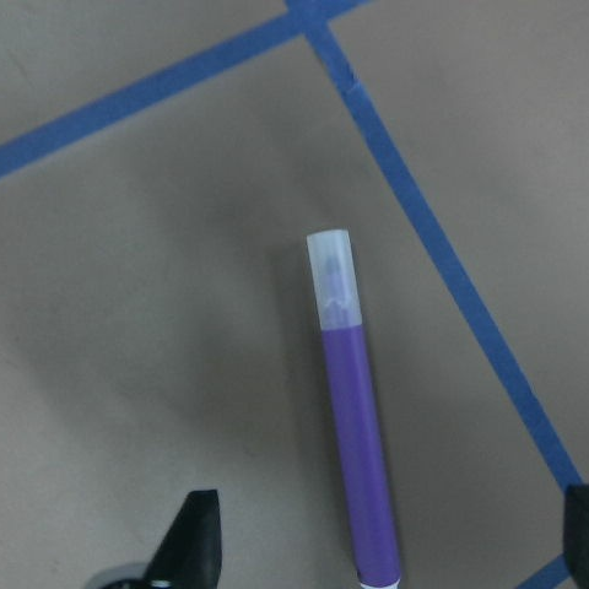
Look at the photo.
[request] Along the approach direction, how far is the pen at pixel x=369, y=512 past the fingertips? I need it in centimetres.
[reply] 4.6 cm
